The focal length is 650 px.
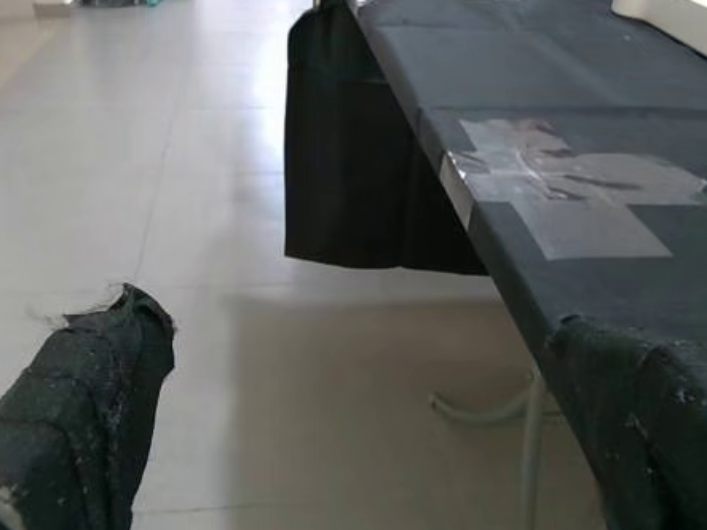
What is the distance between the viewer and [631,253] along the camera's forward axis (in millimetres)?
268

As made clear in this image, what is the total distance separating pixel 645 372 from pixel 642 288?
0.182 m

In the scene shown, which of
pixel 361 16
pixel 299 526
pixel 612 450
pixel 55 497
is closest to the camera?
pixel 55 497

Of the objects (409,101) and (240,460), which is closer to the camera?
(409,101)

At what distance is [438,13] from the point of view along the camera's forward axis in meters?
0.599

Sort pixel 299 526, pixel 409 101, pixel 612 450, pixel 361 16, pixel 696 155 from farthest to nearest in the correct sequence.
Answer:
1. pixel 299 526
2. pixel 361 16
3. pixel 409 101
4. pixel 696 155
5. pixel 612 450

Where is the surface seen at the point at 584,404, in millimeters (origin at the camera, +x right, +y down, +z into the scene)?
(33, 20, 94)

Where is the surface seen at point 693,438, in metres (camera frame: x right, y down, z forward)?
(0.036, 0.018, 0.071)

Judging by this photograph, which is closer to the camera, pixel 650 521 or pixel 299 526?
pixel 650 521

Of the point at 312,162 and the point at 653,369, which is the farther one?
the point at 312,162

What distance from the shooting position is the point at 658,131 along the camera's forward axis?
1.253ft

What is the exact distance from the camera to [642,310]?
9.28 inches

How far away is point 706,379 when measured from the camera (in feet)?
0.244

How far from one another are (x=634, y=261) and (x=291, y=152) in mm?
788

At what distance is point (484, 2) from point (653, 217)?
1.396ft

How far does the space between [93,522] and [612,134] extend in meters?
0.366

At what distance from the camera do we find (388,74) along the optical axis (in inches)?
19.24

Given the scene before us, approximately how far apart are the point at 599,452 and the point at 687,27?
586 mm

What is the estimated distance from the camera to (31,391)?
7.1 centimetres

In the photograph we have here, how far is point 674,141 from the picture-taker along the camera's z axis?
0.372 meters

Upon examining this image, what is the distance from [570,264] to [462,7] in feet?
1.460

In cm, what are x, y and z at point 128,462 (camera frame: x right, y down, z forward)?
(-2.8, 2.4, 8.1)

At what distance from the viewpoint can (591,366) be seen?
0.304 feet
